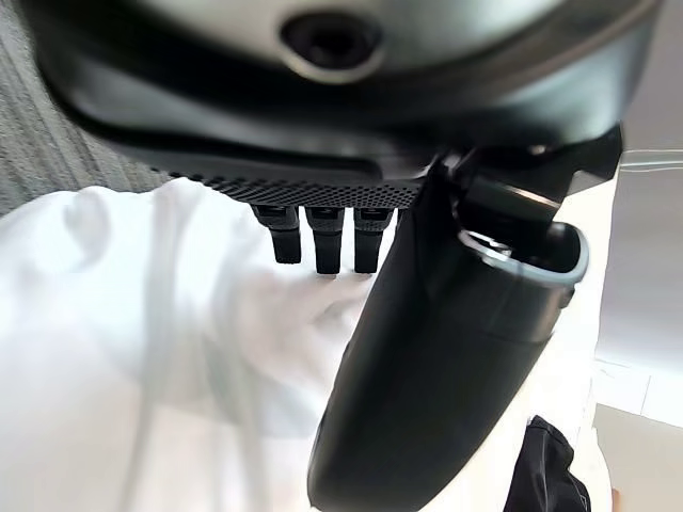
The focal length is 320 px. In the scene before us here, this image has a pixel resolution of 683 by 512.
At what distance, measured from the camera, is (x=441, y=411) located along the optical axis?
3.29 inches

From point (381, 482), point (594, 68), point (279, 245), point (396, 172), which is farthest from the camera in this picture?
point (279, 245)

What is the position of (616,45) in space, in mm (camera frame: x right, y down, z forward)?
(36, -31, 45)

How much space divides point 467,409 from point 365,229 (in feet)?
0.343

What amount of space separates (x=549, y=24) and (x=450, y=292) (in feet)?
0.160

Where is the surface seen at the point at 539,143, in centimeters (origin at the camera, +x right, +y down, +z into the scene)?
(3.1, -2.1, 5.6)

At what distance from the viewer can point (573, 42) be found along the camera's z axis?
0.044 metres

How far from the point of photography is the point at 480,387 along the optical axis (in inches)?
3.19

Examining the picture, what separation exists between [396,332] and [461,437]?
0.113 ft

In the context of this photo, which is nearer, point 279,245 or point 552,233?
point 552,233

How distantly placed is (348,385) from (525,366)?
0.047 m

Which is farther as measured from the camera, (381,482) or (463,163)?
(381,482)

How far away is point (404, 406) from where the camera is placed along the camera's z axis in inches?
3.27

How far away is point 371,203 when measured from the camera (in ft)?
0.398

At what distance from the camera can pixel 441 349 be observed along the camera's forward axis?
3.08 inches

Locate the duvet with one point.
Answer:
(128, 373)

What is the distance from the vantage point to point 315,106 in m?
0.051

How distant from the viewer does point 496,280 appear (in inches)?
2.50
